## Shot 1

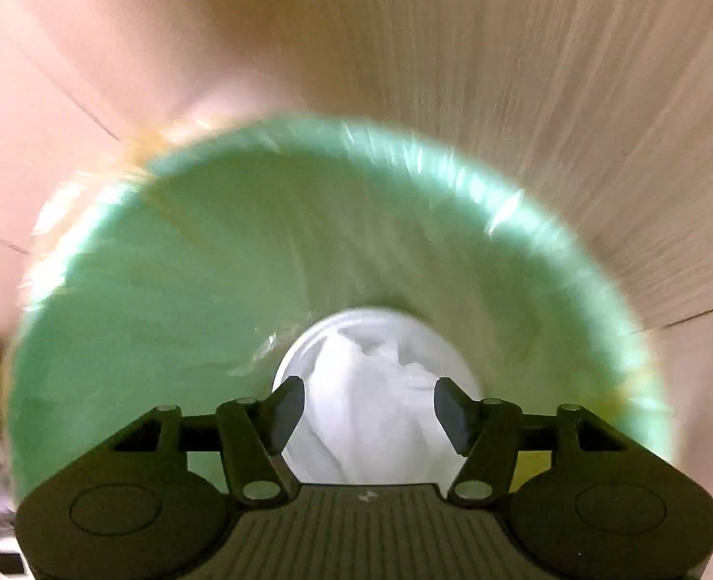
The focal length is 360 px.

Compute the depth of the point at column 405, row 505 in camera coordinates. The depth of the point at column 405, row 505 is 2 inches.
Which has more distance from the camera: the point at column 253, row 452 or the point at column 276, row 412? Ranking the point at column 276, row 412 and the point at column 253, row 452 by depth, the farther comes out as the point at column 276, row 412.
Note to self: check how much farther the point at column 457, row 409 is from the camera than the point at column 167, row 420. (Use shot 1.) The point at column 457, row 409 is more remote from the camera than the point at column 167, row 420 by 1 inch.
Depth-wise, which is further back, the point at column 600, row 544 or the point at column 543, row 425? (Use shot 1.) Of the point at column 600, row 544 and the point at column 543, row 425, the more distant from the viewpoint is the point at column 543, row 425.
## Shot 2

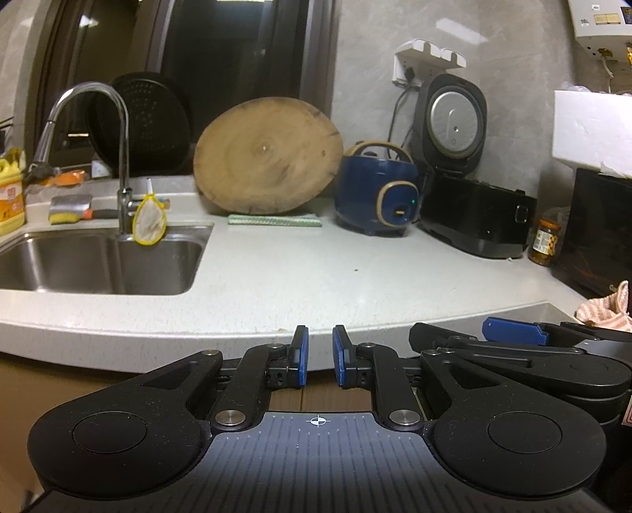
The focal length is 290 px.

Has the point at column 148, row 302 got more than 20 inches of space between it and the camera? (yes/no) No.
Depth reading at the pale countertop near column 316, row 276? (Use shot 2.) Relative to the camera, the pale countertop near column 316, row 276 sits at a depth of 18 inches.
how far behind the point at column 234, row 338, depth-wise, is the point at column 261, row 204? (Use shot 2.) Relative to the camera, the point at column 261, row 204 is deeper than the point at column 234, row 338 by 18 inches.
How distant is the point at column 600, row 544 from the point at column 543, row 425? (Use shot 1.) Straight-line distance, the point at column 543, row 425 to the point at column 600, row 544: 2 inches.
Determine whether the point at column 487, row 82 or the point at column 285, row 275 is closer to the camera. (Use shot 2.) Comparing the point at column 487, row 82 with the point at column 285, row 275, the nearer to the camera is the point at column 285, row 275.
